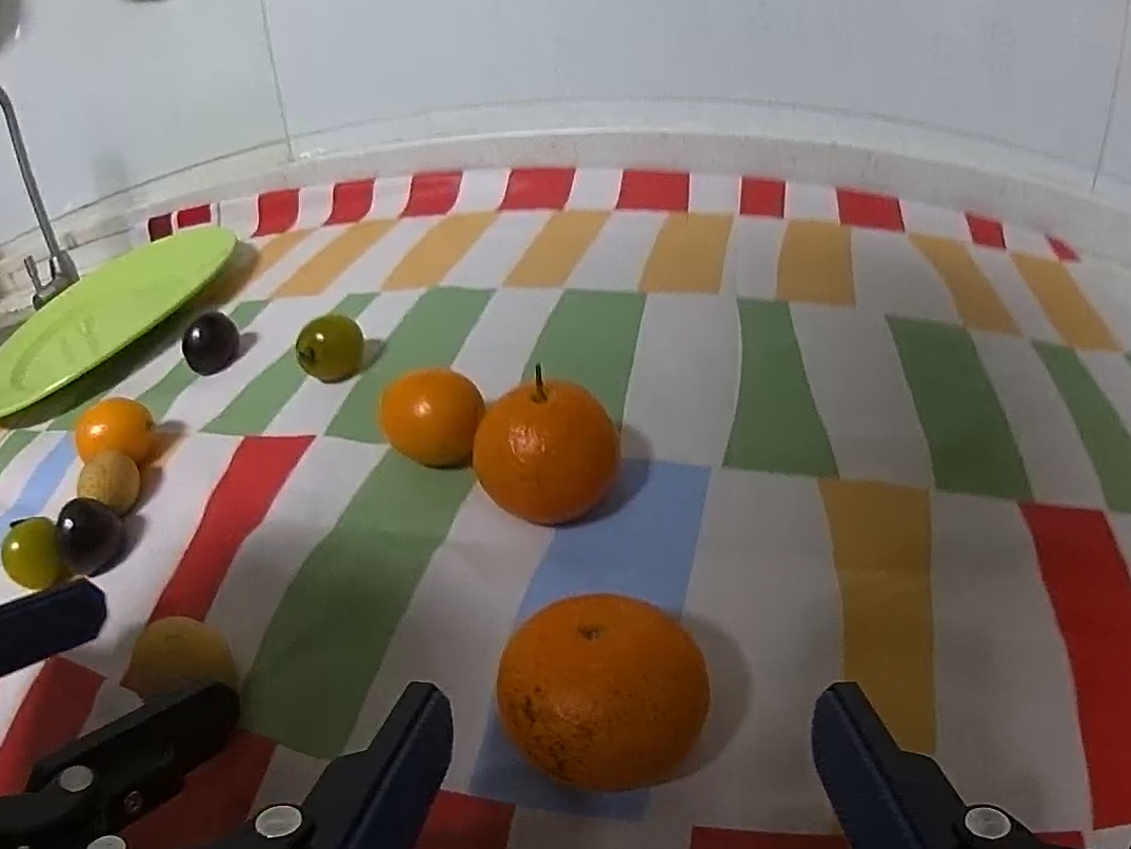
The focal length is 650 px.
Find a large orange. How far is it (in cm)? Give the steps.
Location: (604, 690)
Endpoints: (495, 693), (710, 693)
Span in pixels = 710 - 495 = 215 px
Actual span: about 4.0 cm
Depth = focal length * actual span / span in pixels = 650 * 4.0 / 215 = 12.1 cm
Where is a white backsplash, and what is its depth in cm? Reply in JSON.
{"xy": [676, 24], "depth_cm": 31.1}
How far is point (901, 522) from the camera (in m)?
0.180
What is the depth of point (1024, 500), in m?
0.185
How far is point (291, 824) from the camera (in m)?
0.071
